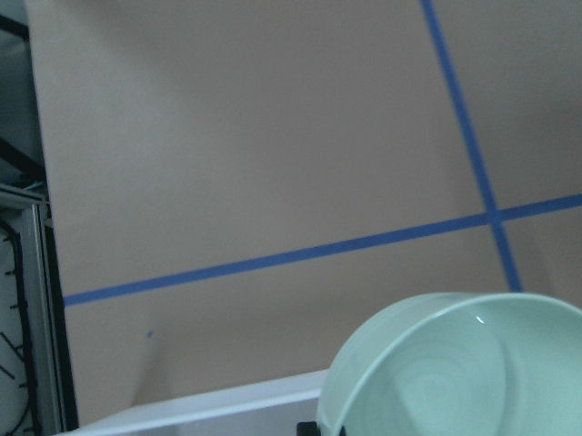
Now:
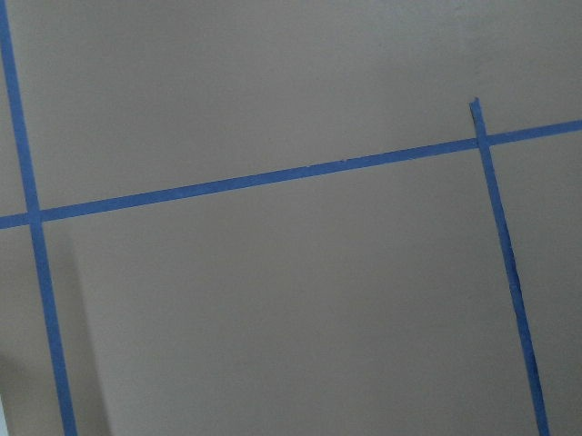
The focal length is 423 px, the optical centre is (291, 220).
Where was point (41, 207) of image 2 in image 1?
[498, 207]
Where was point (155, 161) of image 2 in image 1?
out of view
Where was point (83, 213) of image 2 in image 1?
[542, 212]
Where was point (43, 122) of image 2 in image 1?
[491, 124]
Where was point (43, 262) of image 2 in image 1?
[506, 261]
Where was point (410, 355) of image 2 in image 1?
out of view
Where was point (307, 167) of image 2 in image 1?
out of view
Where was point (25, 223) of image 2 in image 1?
[484, 223]
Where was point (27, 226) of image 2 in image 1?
[487, 226]
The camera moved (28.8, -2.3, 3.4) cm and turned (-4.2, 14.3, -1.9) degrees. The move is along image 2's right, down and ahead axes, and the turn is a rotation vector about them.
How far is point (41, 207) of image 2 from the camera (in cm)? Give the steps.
In image 1: (498, 207)
Lens distortion: small
Without the rotation = (498, 207) rotated by (4.2, -14.3, 1.9) degrees = (381, 183)
Parallax in x = 381 - 41 = 340 px
Pixels from centre = 381 - 291 = 90 px
Depth = (focal length × move right - pixels from centre × move ahead) / parallax = (423 × 28.8 - 90 × 3.4) / 340 = (12182.4 - 306) / 340 = 11876.4 / 340 = 34.9 cm
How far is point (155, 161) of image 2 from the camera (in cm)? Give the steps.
In image 1: out of view, so can't triangulate
Depth ≈ 36.2 cm
